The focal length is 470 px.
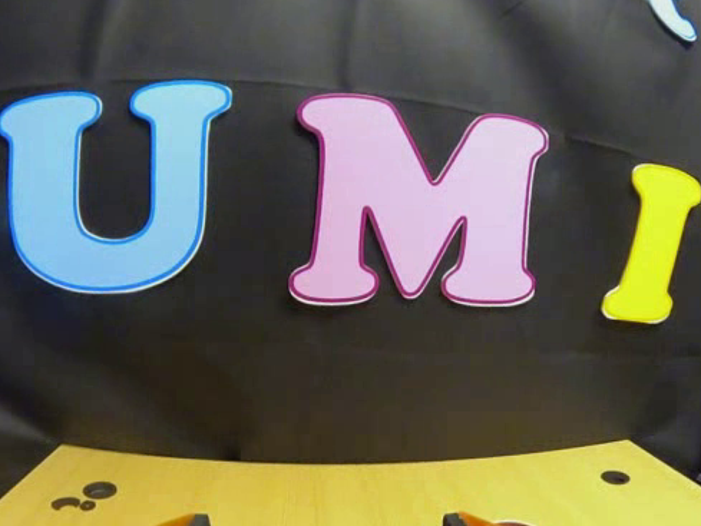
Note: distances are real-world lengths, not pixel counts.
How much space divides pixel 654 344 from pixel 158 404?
844 mm

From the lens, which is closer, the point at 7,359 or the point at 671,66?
the point at 7,359

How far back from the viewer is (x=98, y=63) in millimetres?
516

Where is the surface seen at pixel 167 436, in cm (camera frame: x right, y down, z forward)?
(-28.6, 29.9, 62.3)

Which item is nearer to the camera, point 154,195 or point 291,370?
point 154,195

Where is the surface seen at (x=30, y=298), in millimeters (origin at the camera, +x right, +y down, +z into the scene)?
(-454, 42, 539)

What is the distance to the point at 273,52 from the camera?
55.8 cm

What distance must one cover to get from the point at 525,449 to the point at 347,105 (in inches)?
26.37

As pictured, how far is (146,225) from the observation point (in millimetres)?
544

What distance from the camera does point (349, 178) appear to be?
23.04 inches

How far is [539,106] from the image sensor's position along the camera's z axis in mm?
619

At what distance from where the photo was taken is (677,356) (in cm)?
69.3

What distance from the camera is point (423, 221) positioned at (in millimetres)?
606

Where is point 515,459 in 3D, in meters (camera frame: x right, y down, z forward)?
(0.290, 0.373, 0.686)

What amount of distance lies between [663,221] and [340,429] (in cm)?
66.7

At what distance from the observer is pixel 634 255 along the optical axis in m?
0.654

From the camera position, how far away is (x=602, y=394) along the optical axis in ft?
2.247

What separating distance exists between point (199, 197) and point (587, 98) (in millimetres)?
609

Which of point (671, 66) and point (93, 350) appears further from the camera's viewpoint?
point (671, 66)

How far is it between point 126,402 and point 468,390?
1.710ft

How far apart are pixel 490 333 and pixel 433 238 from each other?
0.604 feet
